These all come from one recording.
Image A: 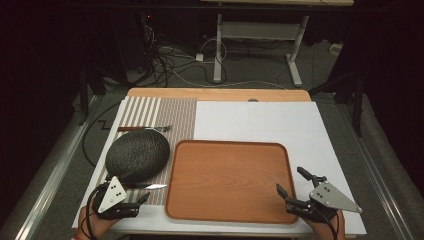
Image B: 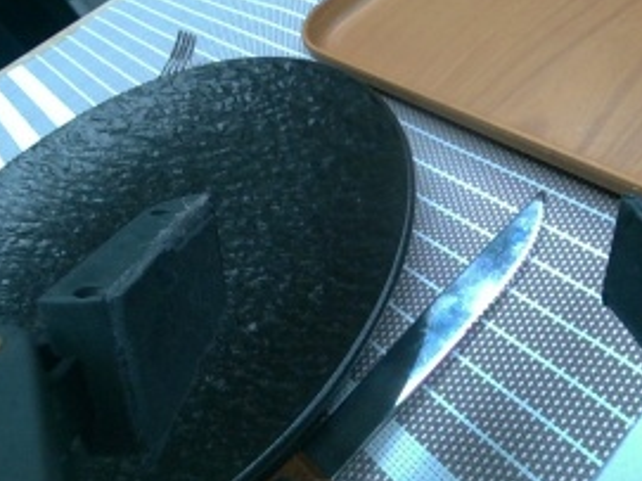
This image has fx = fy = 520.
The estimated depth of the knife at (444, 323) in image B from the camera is 14.7 centimeters.
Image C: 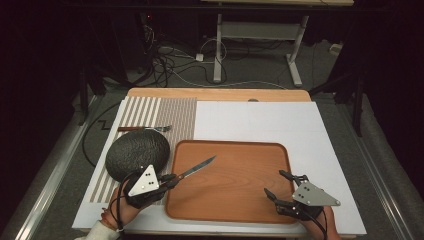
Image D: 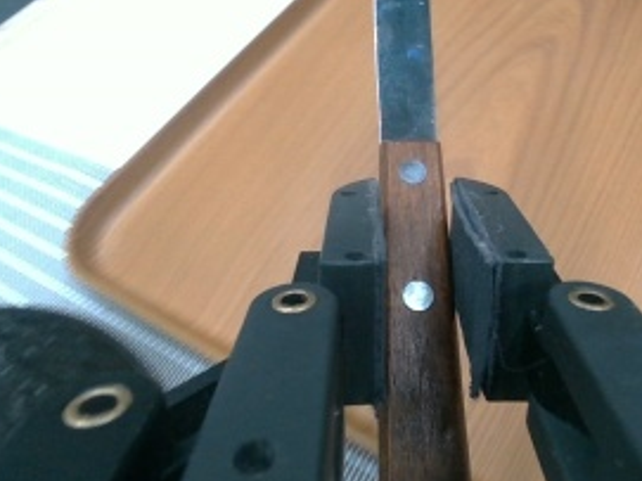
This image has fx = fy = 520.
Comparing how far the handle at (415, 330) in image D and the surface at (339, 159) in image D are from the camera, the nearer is the handle at (415, 330) in image D.
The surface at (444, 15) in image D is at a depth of 27.3 centimeters.
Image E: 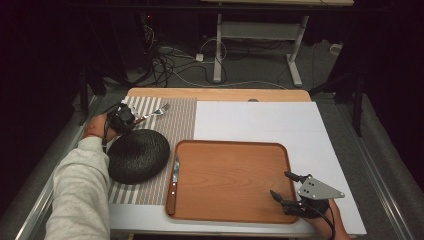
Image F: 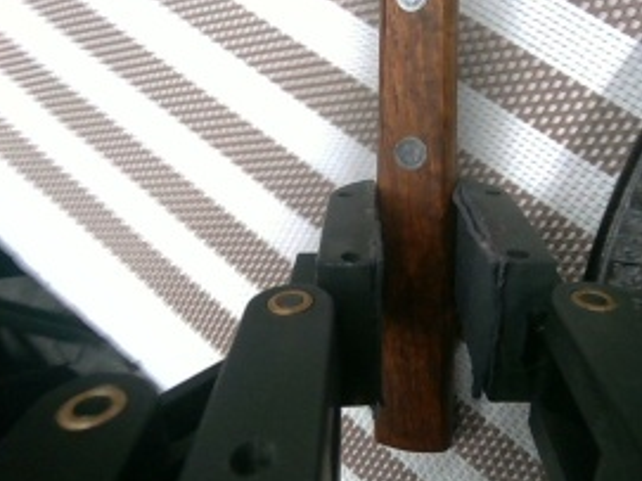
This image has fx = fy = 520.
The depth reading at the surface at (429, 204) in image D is 10.4 centimeters.
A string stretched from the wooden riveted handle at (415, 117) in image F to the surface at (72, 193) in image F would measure 11.5 centimeters.
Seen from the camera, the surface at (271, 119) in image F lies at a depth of 13.0 centimeters.
